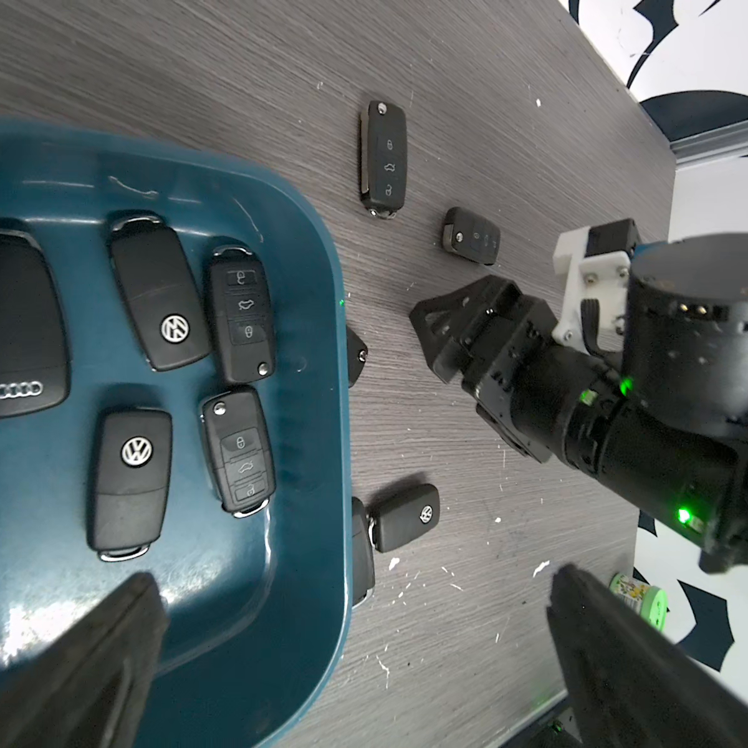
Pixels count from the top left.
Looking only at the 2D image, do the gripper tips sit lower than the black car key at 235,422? yes
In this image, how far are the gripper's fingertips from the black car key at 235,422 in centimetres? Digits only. 14.2
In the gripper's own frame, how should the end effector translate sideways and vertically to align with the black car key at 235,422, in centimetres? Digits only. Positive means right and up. (-6.1, -3.9)
